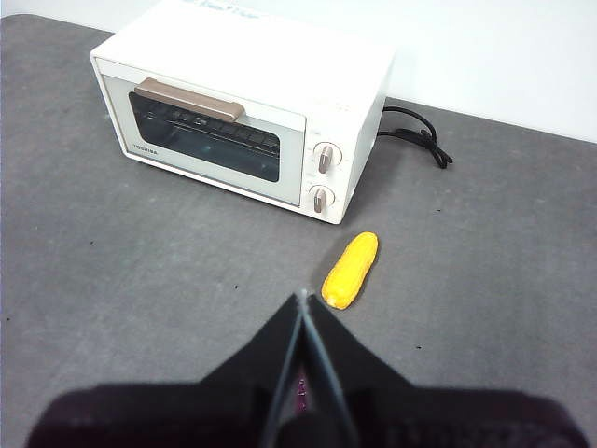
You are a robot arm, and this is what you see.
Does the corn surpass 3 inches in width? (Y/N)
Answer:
N
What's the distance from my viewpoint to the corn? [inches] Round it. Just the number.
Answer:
21
